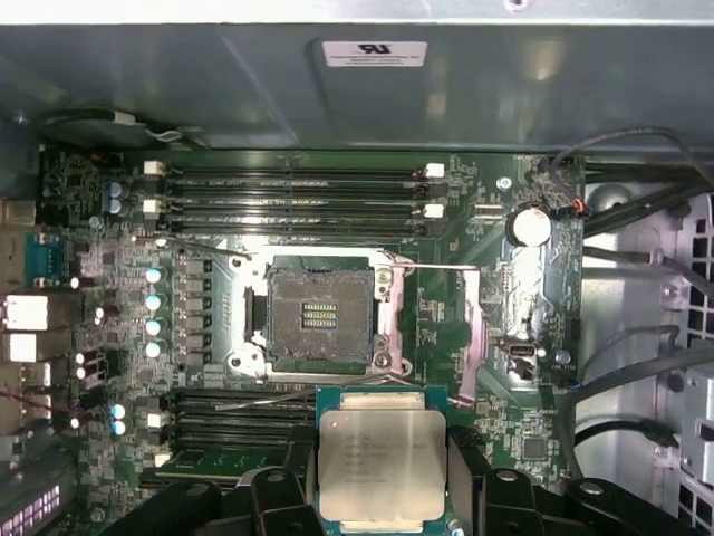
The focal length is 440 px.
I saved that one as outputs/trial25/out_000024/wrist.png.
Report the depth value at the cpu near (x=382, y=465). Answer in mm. 144 millimeters
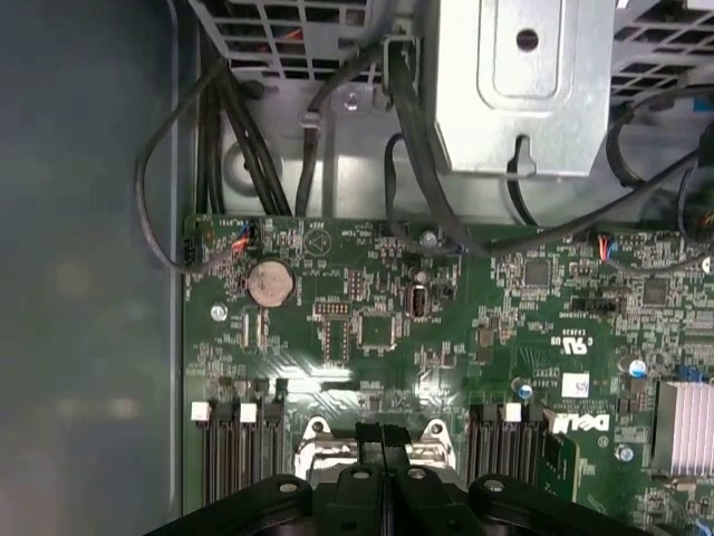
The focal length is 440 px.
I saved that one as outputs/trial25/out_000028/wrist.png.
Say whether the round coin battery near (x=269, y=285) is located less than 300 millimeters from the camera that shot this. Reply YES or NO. YES
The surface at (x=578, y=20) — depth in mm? 119 millimeters
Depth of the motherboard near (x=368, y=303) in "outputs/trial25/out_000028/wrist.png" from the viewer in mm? 205 millimeters
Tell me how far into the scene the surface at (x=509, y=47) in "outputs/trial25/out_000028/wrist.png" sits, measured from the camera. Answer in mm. 119 millimeters
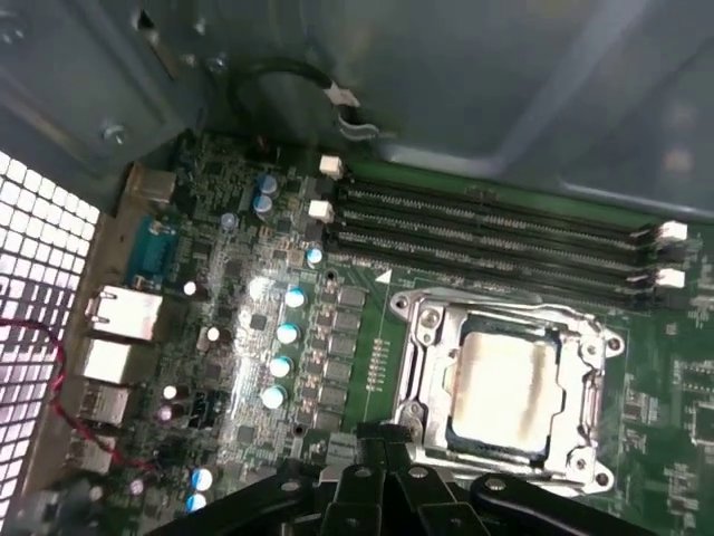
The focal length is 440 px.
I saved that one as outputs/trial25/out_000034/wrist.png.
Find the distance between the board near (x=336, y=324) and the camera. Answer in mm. 187 millimeters
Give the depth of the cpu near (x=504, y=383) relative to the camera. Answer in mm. 182 millimeters
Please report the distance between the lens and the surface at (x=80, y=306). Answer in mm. 159 millimeters
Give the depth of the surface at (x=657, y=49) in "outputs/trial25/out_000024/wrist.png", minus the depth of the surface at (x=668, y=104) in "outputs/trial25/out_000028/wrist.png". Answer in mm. -99 millimeters
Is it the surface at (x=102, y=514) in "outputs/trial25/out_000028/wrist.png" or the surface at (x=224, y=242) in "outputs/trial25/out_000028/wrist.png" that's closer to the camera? The surface at (x=102, y=514) in "outputs/trial25/out_000028/wrist.png"
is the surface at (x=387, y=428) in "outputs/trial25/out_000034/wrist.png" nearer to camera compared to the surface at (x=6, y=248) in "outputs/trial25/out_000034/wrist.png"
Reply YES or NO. NO
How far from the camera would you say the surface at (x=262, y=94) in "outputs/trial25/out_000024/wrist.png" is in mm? 170 millimeters
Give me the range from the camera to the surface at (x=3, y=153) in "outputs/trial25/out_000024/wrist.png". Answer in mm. 196 millimeters
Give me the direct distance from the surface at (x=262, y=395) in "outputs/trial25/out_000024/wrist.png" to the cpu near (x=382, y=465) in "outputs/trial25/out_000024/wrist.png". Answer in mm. 124 millimeters
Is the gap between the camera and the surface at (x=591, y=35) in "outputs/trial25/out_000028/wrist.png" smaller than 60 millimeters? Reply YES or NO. NO
